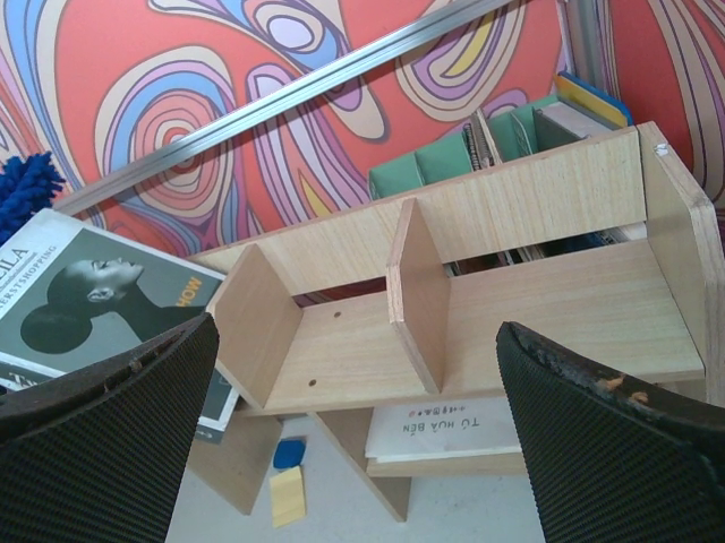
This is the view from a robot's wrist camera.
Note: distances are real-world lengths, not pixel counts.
Measured point to point, the point at 722,158 and the point at 589,284 are 20.5 cm apart.
Along the camera's viewing axis, the point at 487,20 is 62.3 cm out.
Measured point to point, the point at 221,181 and the point at 418,140 are 34.3 cm apart.
Of the two, the point at 221,181 and the point at 722,158, the one nearest the camera is the point at 722,158.
The distance from the point at 506,191 to the point at 586,85 is 30.4 cm.
The camera is separated from the point at 418,140 by 73.5 cm.
